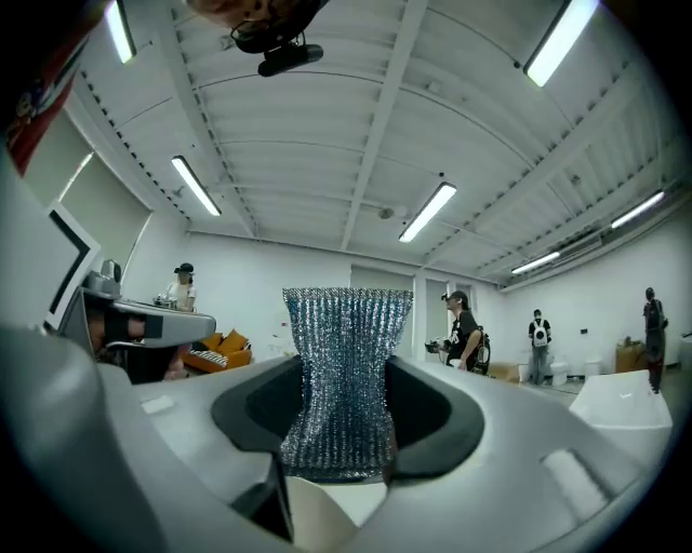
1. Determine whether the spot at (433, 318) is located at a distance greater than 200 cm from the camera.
yes
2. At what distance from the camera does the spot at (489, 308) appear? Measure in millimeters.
Looks like 3577 mm.
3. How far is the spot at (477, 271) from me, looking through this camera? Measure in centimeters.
Around 361.4 cm.
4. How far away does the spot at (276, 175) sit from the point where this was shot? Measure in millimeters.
It's about 1821 mm away.
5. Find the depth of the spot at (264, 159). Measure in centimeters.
It's 157.4 cm away.
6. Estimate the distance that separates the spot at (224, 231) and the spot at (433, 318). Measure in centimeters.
Around 491.5 cm.
